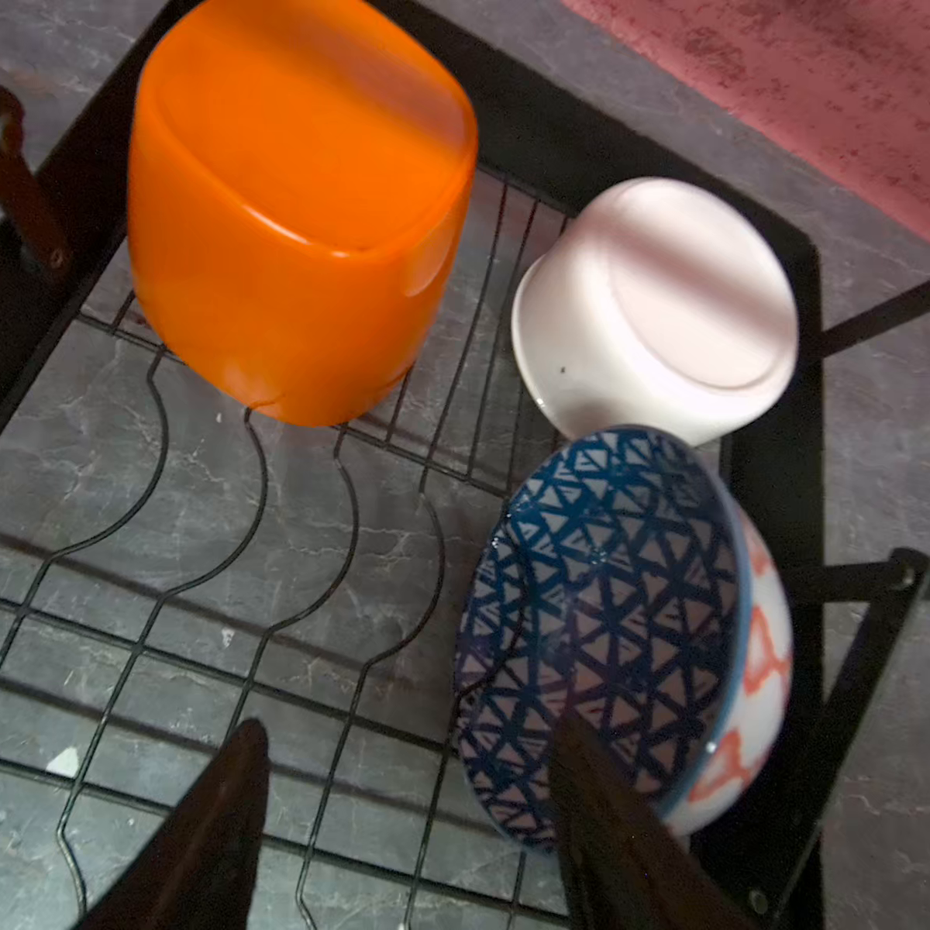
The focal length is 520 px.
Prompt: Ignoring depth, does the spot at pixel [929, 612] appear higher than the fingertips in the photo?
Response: Yes.

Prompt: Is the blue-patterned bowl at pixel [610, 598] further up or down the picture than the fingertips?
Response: Up.

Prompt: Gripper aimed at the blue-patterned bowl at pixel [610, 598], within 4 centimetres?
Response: No.

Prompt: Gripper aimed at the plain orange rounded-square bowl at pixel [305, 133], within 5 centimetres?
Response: No.

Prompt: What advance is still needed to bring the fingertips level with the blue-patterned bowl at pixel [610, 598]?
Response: Roughly 9.3 centimetres.

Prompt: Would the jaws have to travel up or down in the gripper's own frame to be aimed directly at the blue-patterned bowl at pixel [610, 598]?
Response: Down.

